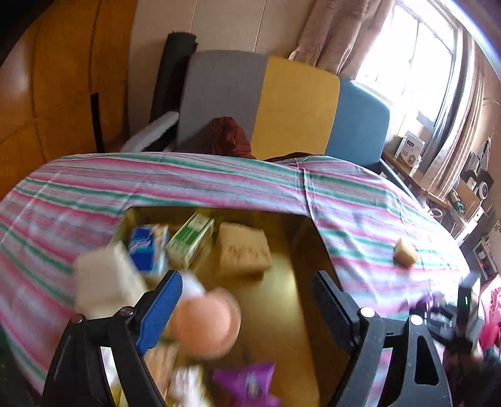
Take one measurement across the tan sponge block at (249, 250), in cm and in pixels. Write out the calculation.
True span ≈ 7.2 cm
Endpoints: (215, 250), (269, 251)
Apparent span = √((269 - 215)² + (251 - 250)²) = 54 px
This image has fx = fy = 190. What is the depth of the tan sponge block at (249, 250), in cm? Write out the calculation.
Depth = focal length · true span / apparent span = 190 · 7.2 / 54 = 25.3 cm
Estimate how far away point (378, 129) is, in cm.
81.9
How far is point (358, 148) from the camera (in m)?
0.877
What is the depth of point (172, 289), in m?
0.095
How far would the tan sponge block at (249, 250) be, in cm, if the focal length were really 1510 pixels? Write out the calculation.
Depth = focal length · true span / apparent span = 1510 · 7.2 / 54 = 201.3 cm
